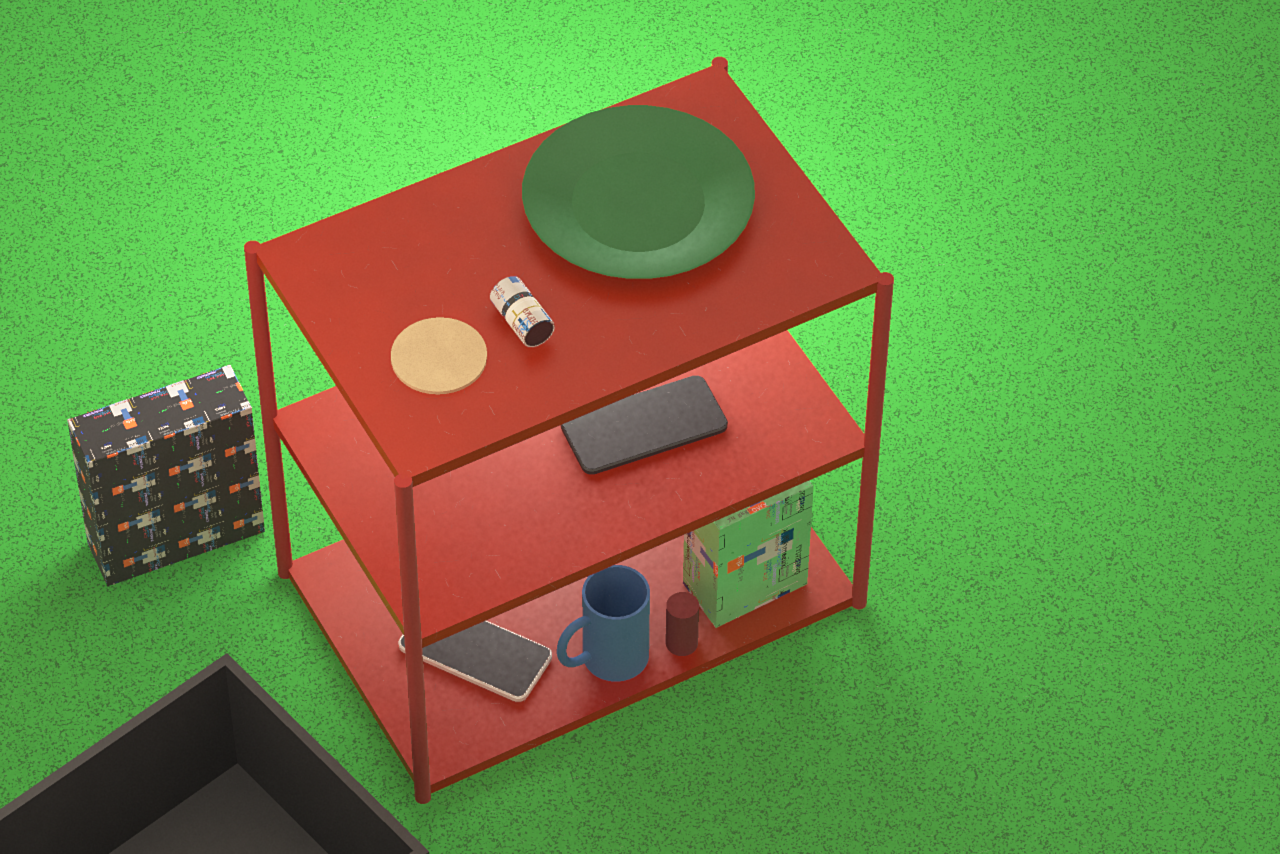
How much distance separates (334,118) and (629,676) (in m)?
0.84

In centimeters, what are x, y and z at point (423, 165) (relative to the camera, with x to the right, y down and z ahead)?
(-24.0, -28.9, 453.5)

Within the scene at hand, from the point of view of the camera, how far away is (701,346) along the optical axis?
146.38 inches

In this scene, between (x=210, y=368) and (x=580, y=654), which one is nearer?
(x=580, y=654)

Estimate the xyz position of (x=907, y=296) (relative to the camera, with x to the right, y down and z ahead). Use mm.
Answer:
(289, -141, 4421)

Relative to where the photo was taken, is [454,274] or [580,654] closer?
[454,274]

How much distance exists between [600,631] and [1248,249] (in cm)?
91.9

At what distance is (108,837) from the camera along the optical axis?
12.954 ft

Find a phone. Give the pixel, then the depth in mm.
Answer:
(490, 659), 4090 mm

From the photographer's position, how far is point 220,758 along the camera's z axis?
4.01 metres

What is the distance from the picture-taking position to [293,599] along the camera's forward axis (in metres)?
4.16

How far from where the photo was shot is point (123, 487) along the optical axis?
406.3 centimetres

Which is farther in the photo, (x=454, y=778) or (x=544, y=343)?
(x=454, y=778)

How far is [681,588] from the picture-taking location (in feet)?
13.64

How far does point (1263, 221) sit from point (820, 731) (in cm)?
84.5

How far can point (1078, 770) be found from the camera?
4039 mm

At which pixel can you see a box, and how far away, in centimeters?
(167, 474), 407.8 centimeters

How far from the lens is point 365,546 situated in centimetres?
388.0

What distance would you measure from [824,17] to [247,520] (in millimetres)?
967
